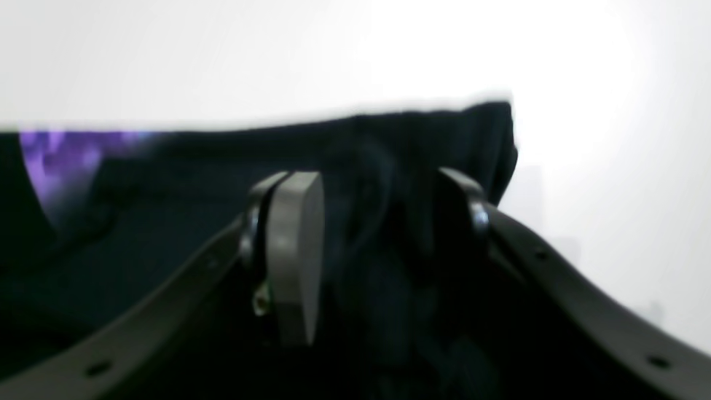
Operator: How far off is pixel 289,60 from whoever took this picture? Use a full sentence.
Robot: Measured from the camera, pixel 289,60 is 24.6 centimetres away.
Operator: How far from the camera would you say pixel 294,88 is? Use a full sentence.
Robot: The distance between the lens and pixel 294,88 is 24.4 centimetres.
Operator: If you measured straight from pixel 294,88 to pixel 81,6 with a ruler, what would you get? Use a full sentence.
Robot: The direct distance between pixel 294,88 and pixel 81,6 works out to 14.4 centimetres.
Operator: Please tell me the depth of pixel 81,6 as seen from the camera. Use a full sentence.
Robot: Seen from the camera, pixel 81,6 lies at a depth of 25.3 centimetres.
